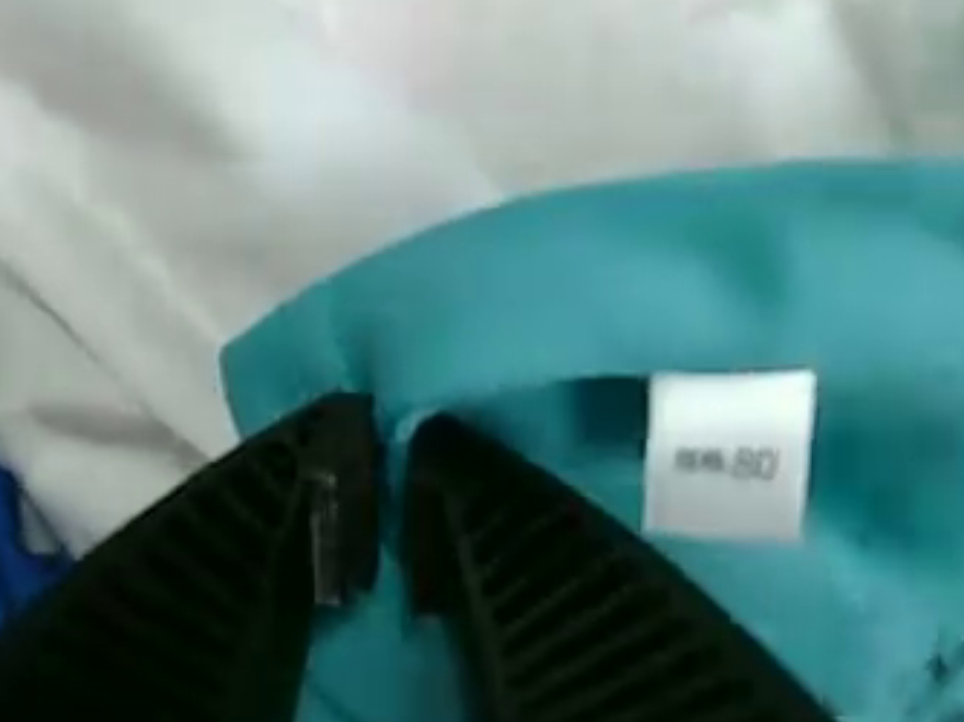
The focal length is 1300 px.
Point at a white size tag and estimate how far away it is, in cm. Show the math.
Location: (725, 434)
Edges: (730, 373), (730, 538)
Span in the image = 538 - 373 = 165 px
True span: about 1.7 cm
Distance from the camera = focal length * true span / span in the image = 1300 * 1.7 / 165 = 13.4 cm
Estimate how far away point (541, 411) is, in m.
0.142
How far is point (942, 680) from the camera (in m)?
0.145
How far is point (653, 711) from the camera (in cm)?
8.9
